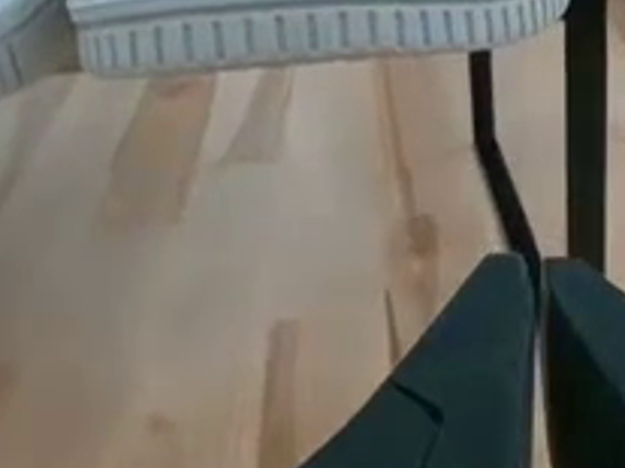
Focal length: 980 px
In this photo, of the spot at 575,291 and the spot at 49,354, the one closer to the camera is the spot at 575,291.
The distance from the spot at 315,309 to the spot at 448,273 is 0.05 meters.
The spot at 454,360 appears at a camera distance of 0.08 meters.
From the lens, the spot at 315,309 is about 0.39 meters away.
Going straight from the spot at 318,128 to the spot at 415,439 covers 0.46 meters.
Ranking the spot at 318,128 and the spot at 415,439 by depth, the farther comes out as the spot at 318,128.
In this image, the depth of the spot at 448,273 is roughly 0.39 meters.
